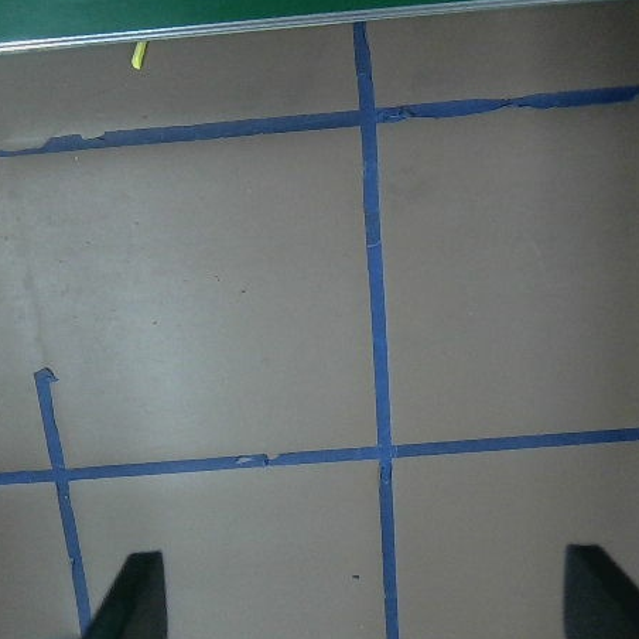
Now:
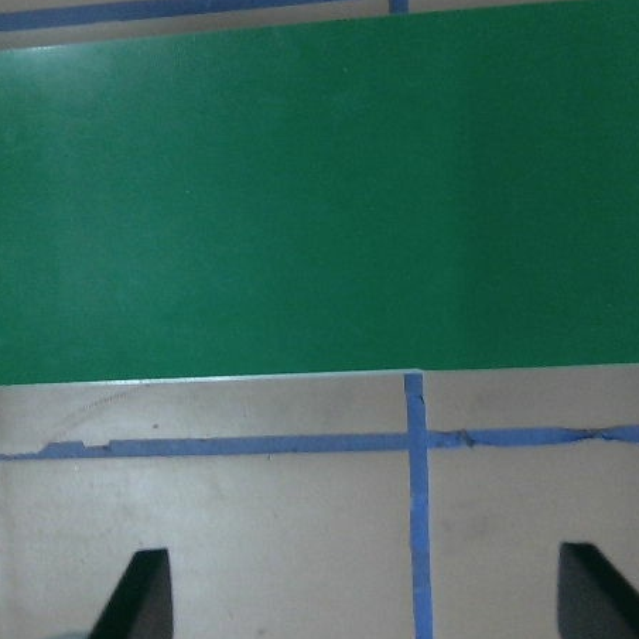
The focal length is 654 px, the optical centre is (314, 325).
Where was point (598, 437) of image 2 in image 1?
[514, 105]
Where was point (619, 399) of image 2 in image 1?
[531, 70]
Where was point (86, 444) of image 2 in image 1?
[84, 137]
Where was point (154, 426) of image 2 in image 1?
[143, 116]
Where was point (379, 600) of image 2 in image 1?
[340, 257]
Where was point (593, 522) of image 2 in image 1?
[509, 178]
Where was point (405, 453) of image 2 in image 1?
[357, 128]
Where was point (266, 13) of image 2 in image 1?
out of view
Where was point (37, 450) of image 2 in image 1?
[40, 145]
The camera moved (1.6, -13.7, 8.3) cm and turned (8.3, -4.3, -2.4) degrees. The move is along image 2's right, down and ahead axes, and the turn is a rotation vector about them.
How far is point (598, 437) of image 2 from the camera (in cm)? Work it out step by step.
Same point in image 1: (514, 105)
Lens distortion: small
Without the rotation = (514, 105) rotated by (-8.3, 4.3, 2.4) degrees = (568, 211)
Disparity in y = 211 - 437 = -226 px
Pixels from centre = 211 - 325 = -114 px
Depth = (focal length * move down - pixels from centre * move ahead) / disparity = (654 * (-13.7) - (-114) * 8.3) / (-226) = (-8959.8 - (-946.2)) / (-226) = -8013.6 / (-226) = 35.5 cm
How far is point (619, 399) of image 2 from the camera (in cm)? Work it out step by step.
Same point in image 1: (531, 70)
Lens distortion: small
Without the rotation = (531, 70) rotated by (-8.3, 4.3, 2.4) degrees = (585, 179)
Disparity in y = 179 - 399 = -220 px
Pixels from centre = 179 - 325 = -146 px
Depth = (focal length * move down - pixels from centre * move ahead) / disparity = (654 * (-13.7) - (-146) * 8.3) / (-220) = (-8959.8 - (-1211.8)) / (-220) = -7748 / (-220) = 35.2 cm
